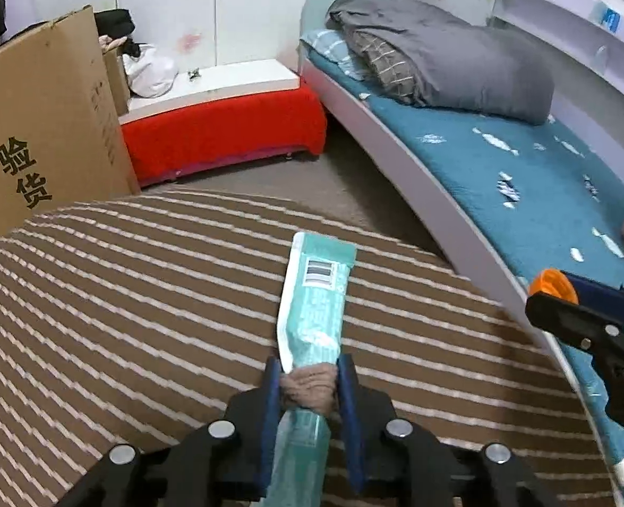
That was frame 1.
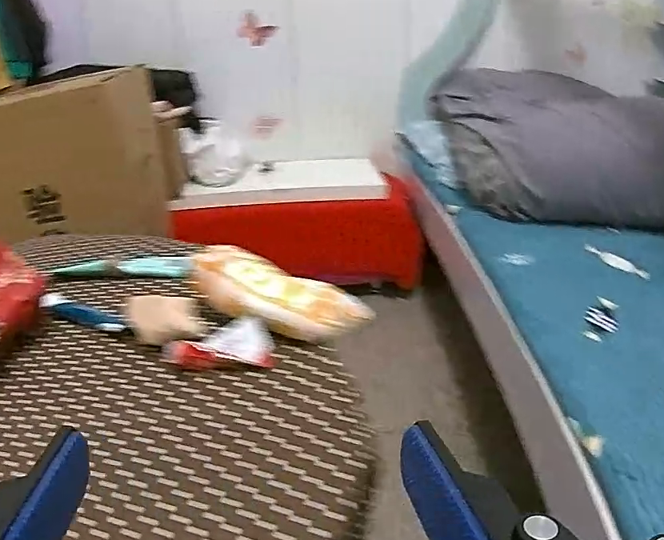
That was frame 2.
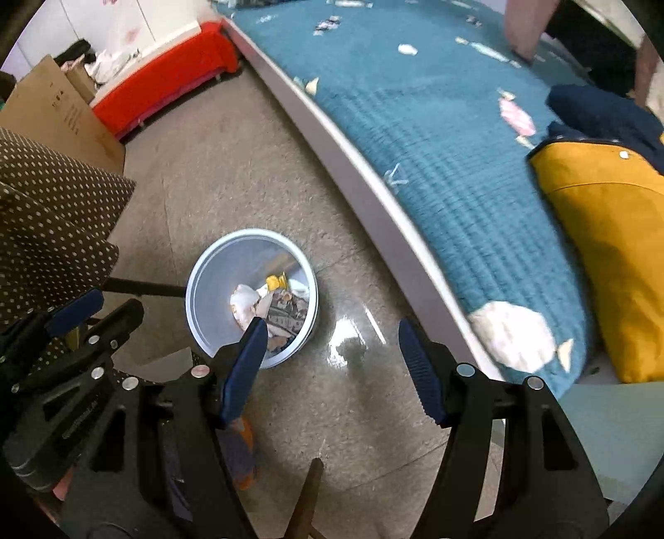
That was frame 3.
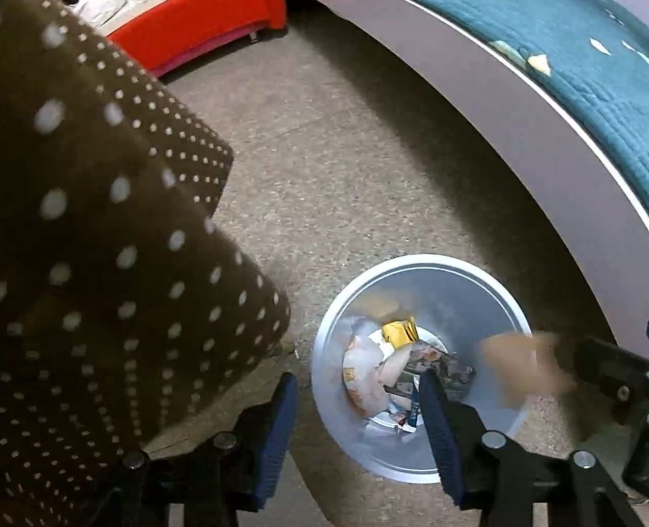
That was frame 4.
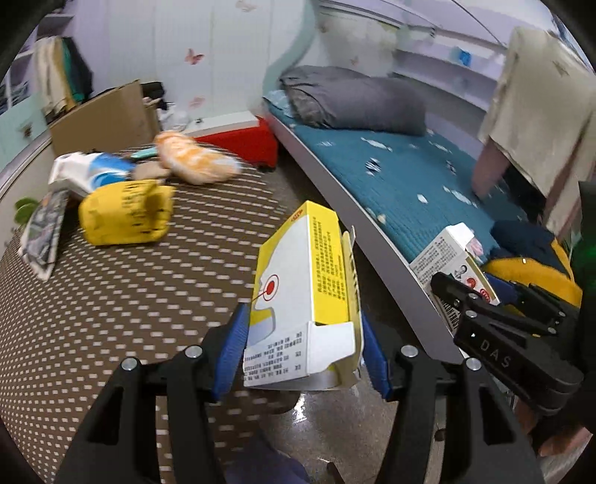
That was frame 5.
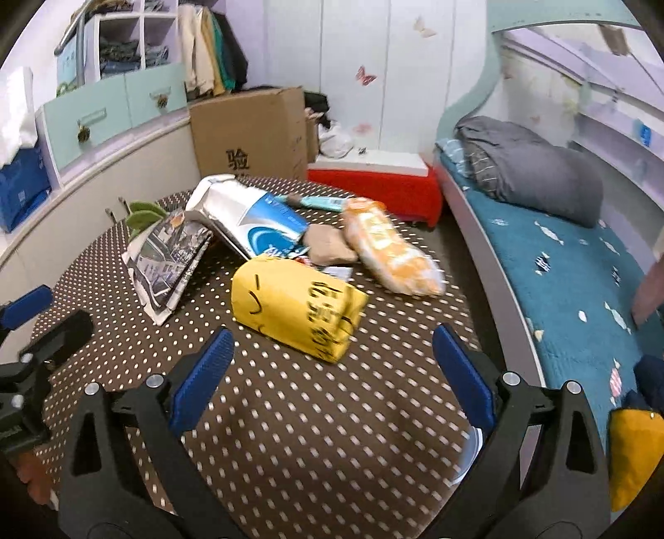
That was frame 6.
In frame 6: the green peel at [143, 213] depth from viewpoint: 24.1 cm
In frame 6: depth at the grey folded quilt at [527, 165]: 86.8 cm
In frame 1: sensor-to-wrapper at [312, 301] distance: 13.1 cm
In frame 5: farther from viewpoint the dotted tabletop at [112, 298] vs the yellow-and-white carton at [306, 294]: the dotted tabletop
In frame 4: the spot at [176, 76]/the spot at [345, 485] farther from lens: the spot at [176, 76]
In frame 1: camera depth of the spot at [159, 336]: 14.1 cm
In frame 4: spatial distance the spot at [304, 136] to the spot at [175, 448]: 77.5 cm
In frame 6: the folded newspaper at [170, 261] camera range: 21.2 cm
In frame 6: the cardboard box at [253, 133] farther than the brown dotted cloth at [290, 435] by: 75.9 cm
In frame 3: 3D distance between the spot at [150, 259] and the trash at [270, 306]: 53.7 cm
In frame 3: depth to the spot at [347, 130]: 31.2 cm
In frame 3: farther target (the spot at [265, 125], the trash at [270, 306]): the spot at [265, 125]
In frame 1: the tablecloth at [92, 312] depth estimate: 14.5 cm
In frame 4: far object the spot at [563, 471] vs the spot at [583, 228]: the spot at [583, 228]
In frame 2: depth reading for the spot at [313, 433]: 26.8 cm
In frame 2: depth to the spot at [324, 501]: 22.7 cm
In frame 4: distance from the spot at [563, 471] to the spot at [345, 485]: 53.5 cm
